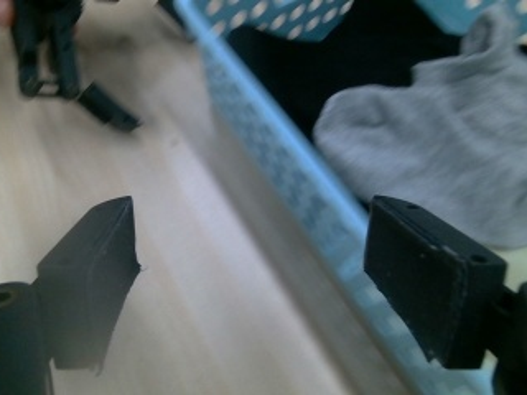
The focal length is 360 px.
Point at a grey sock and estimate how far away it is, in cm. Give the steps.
Location: (463, 155)
Edges: (415, 68), (516, 247)
Size in pixels = sqrt((516 - 415)**2 + (247 - 68)**2) = 206 px
Real size ~ 11.2 cm
Distance from the camera = focal length * real size / size in pixels = 360 * 11.2 / 206 = 19.6 cm
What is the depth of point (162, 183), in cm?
23.0
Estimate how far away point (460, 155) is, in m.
0.204
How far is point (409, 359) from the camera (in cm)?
16.0
